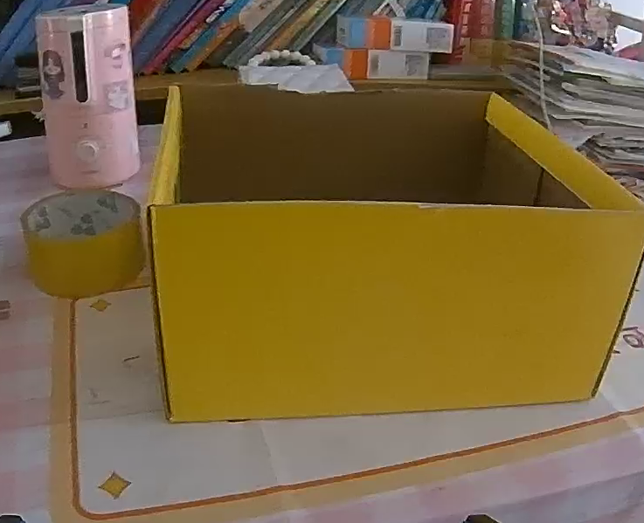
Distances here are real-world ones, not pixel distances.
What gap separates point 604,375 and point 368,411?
0.14m

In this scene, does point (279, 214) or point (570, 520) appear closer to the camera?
point (279, 214)

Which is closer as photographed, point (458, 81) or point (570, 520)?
point (570, 520)

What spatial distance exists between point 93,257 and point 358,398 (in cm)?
19.6

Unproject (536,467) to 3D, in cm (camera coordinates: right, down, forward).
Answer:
(11.0, 9.9, 30.5)

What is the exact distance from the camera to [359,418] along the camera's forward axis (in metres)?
0.33

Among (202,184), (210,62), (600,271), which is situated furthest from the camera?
(210,62)

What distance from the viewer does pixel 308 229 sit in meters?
0.27

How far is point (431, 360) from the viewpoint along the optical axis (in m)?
0.32

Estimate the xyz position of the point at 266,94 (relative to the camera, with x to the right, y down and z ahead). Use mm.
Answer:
(-36, -118, 451)

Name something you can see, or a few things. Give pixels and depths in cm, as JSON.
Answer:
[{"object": "pink cylinder appliance", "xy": [90, 92], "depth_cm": 52.3}, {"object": "open yellow cardboard box", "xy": [396, 302], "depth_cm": 29.7}]

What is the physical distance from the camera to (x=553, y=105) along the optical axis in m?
0.69

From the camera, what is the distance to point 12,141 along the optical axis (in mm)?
688

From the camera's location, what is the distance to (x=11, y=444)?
288mm

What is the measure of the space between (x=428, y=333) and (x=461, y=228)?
5.7 centimetres

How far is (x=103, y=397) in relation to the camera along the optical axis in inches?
12.79

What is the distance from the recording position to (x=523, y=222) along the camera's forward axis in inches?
11.25

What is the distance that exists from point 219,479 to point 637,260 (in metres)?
0.23
